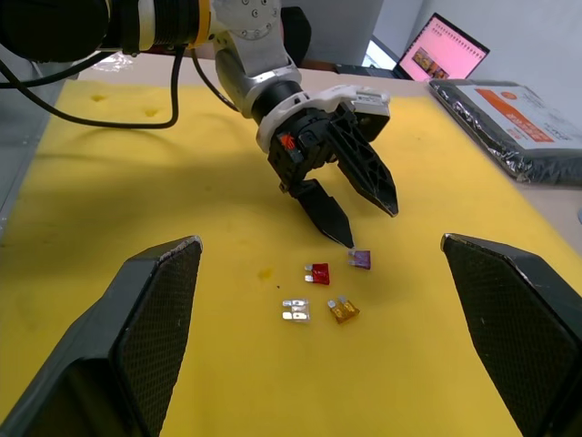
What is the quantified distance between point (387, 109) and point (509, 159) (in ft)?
0.877

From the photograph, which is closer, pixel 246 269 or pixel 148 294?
pixel 148 294

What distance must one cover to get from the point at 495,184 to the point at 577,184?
0.531 ft

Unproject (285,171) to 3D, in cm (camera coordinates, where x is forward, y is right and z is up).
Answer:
(29.5, -0.5, 3.7)

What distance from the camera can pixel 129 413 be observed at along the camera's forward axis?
0.203 feet

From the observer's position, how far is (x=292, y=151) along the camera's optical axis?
10.95 inches

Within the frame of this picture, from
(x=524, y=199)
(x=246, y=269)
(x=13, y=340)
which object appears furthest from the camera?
(x=524, y=199)

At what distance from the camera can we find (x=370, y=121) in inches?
12.80

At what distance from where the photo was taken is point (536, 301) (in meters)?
0.066

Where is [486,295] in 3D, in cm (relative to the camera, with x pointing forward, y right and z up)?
(8.2, 4.5, -1.8)

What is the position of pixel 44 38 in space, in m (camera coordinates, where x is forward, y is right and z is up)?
(0.202, -0.143, 0.102)

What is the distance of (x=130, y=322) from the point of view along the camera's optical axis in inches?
2.41

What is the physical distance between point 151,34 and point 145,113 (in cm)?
17.0

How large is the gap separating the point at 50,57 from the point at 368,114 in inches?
9.39

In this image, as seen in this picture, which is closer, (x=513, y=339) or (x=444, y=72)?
(x=513, y=339)

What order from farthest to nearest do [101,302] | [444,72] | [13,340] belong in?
[444,72], [13,340], [101,302]

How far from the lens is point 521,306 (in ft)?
0.228

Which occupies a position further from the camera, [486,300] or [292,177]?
[292,177]

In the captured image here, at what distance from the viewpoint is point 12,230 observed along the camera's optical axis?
0.845 feet

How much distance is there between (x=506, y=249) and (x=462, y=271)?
0.016 metres

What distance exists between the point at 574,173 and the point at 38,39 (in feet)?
2.054

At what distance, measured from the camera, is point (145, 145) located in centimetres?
35.9

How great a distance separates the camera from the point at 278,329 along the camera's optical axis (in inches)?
9.60
